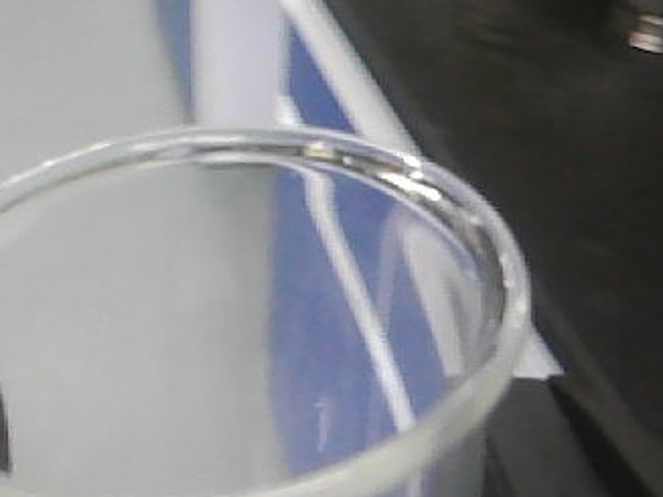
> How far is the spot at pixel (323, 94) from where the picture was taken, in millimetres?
around 919 millimetres
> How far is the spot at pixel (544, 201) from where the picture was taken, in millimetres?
around 576 millimetres
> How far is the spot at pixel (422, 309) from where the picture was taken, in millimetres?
around 131 millimetres
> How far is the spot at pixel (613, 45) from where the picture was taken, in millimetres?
around 738 millimetres
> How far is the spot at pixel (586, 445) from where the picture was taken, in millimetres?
around 103 millimetres
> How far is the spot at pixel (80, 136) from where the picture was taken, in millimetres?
around 2010 millimetres
